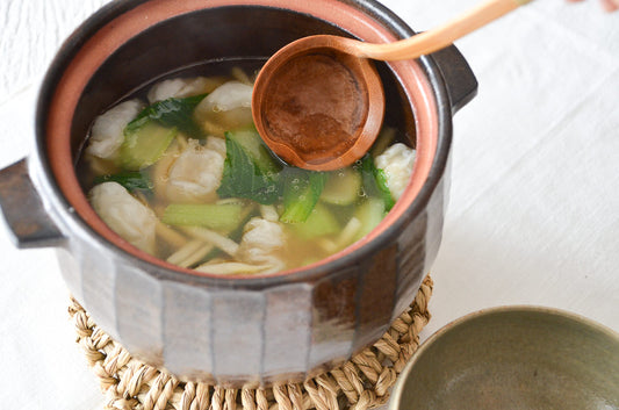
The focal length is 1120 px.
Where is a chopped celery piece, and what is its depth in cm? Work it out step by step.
Pixel: (204, 215)
Endpoints: (164, 214), (242, 216)
Apparent span = √((242 - 164)² + (216 - 214)²) = 78 px
True span ≈ 4.1 cm
Distance = focal length · true span / apparent span = 1120 · 4.1 / 78 = 58.9 cm
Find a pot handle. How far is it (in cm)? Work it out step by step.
Pixel: (456, 76)
Endpoints: (445, 48), (466, 103)
Apparent span = √((466 - 445)² + (103 - 48)²) = 59 px
True span ≈ 2.8 cm
Distance = focal length · true span / apparent span = 1120 · 2.8 / 59 = 53.2 cm
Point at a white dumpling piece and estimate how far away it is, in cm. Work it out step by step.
Pixel: (124, 215)
Endpoints: (95, 186), (155, 244)
Apparent span = √((155 - 95)² + (244 - 186)²) = 83 px
True span ≈ 4.1 cm
Distance = focal length · true span / apparent span = 1120 · 4.1 / 83 = 55.3 cm
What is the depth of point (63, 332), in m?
0.614
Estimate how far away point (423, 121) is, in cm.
53.3
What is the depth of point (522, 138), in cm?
69.7
